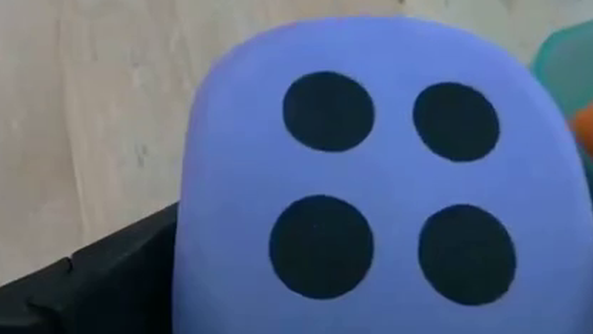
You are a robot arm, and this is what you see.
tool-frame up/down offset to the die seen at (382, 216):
Up by 1.5 centimeters
